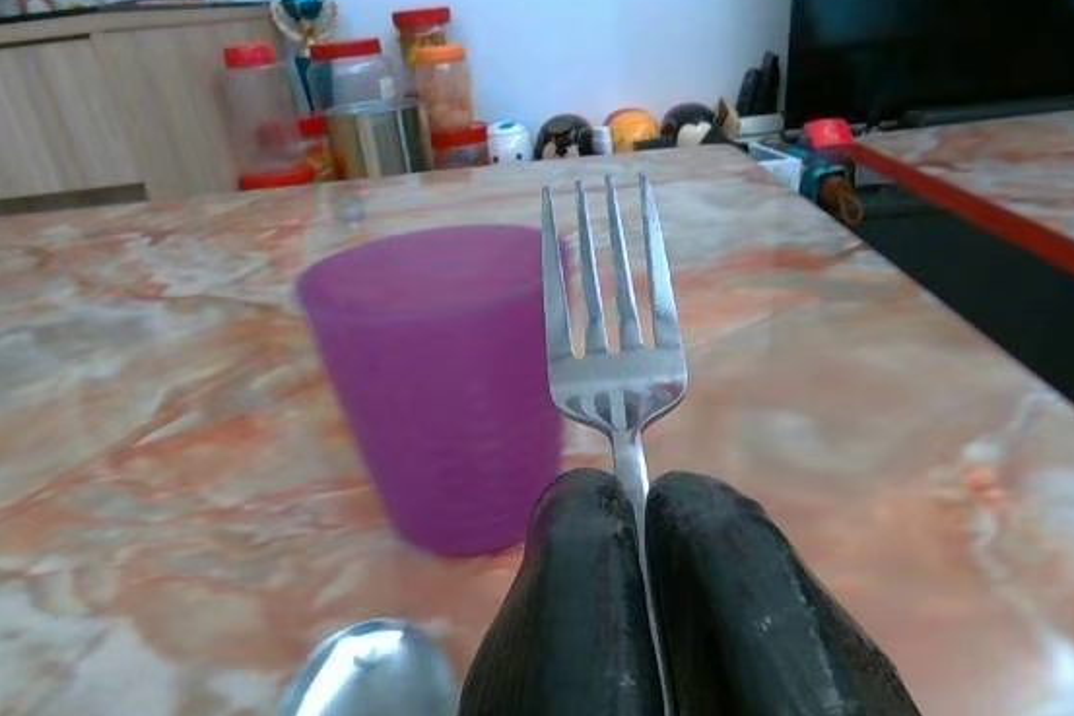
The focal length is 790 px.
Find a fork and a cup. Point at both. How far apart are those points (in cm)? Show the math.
Fork: at (614, 392), depth ≈ 12.6 cm
Cup: at (470, 346), depth ≈ 17.7 cm
Difference across the image ≈ 3.1 cm
Depth difference = 17.7 - 12.6 = 5.1 cm
Straight-line distance = √(difference across the image² + depth difference²) = √(3.1² + 5.1²) = 6.0 cm
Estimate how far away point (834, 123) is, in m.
1.089
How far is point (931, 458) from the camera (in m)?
0.235
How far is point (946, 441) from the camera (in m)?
0.243
